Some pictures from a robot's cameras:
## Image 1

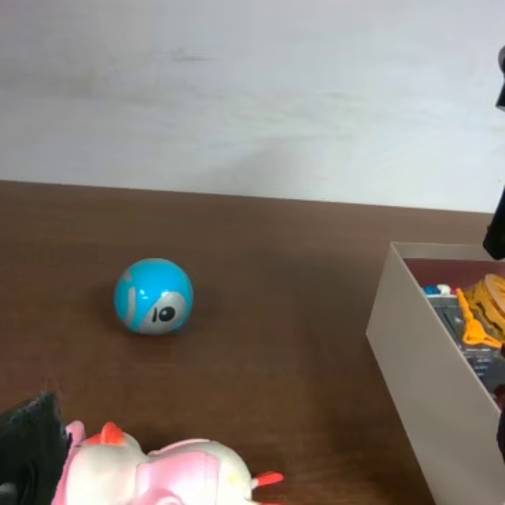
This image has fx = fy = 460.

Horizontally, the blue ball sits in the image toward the left.
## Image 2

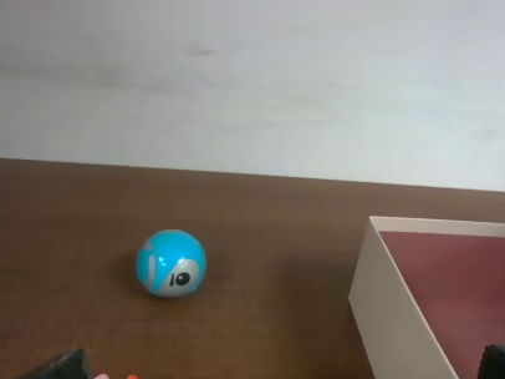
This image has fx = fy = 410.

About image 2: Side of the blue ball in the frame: left.
